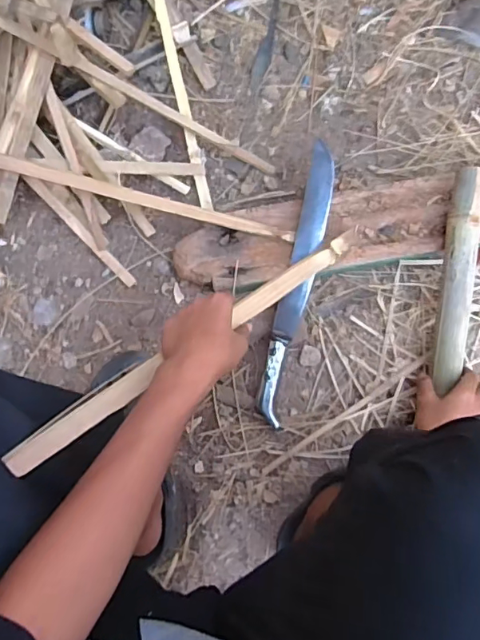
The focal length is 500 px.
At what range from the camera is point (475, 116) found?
752mm

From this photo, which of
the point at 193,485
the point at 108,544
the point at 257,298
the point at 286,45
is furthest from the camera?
the point at 286,45

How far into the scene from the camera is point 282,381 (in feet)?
2.441

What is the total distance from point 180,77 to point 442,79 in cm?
40.9

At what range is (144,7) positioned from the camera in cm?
80.1

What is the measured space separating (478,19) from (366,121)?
24.3cm

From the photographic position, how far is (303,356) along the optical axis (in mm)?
739

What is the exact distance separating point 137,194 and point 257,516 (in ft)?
1.610

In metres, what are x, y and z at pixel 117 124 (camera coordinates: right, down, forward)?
(-0.193, -0.313, 0.791)

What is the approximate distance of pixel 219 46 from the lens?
31.22 inches

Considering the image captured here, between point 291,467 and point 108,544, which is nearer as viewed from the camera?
point 108,544

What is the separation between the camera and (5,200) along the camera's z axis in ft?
2.311

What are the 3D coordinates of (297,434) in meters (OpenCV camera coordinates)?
(0.083, 0.159, 0.722)

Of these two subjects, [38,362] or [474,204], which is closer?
[474,204]

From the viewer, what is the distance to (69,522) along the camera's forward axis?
0.389 m

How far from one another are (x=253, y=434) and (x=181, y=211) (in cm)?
34.1

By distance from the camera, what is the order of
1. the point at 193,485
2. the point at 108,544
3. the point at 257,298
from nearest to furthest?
the point at 108,544
the point at 257,298
the point at 193,485

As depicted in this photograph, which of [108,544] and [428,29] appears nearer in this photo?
[108,544]

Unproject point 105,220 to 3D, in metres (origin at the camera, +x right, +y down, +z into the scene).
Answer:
(-0.201, -0.152, 0.754)

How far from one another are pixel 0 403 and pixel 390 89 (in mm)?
700

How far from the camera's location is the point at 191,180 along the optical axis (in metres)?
0.779

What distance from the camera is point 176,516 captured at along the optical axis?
28.24 inches

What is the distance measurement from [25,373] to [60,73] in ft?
1.555
